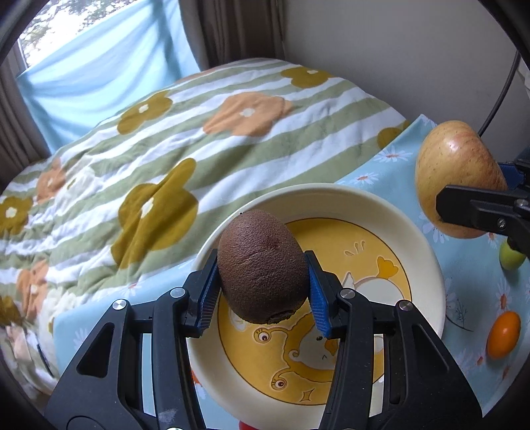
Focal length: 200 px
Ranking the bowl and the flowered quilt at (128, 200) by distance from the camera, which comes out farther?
The flowered quilt.
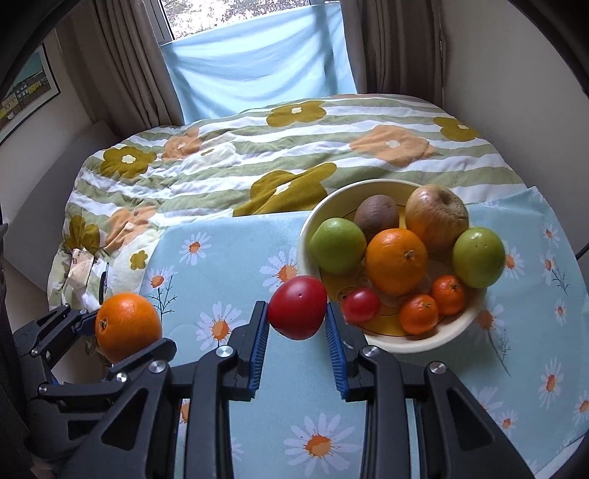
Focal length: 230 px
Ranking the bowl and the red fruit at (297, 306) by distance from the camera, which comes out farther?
The bowl.
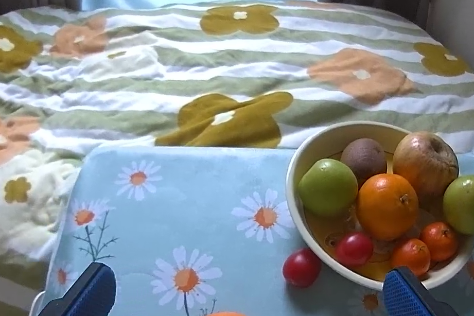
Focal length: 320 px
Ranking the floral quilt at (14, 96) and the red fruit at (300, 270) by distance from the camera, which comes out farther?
The floral quilt.
